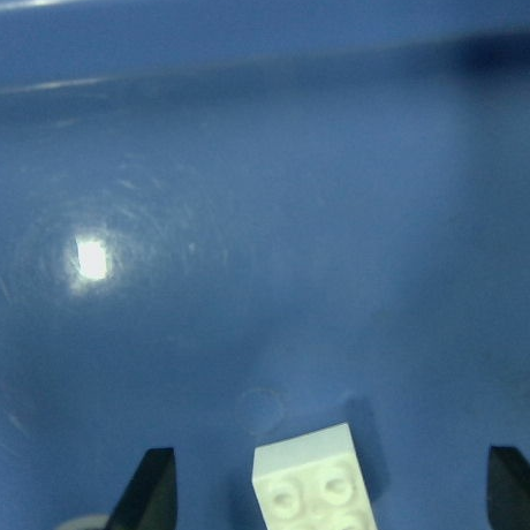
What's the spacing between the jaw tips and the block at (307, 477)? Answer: I'd put it at 1.1 cm.
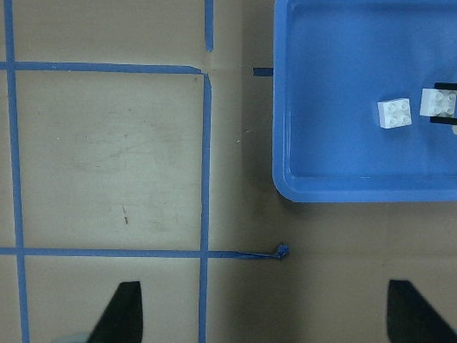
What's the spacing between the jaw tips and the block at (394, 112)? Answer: I'd put it at 38.6 cm.
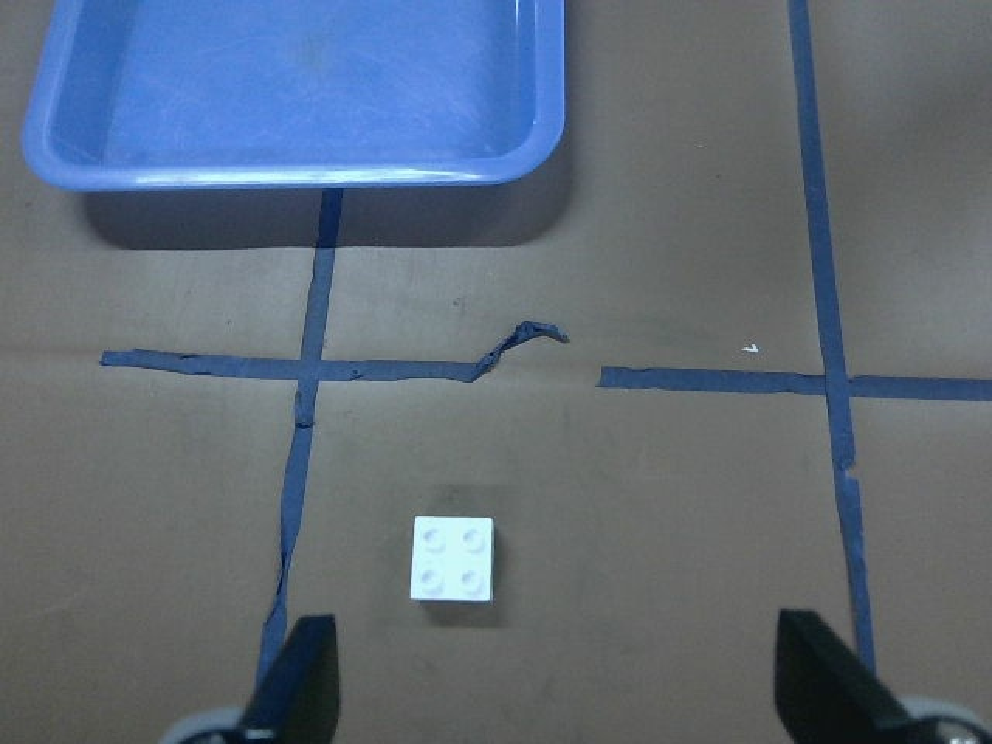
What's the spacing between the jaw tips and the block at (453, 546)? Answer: I'd put it at 13.2 cm.
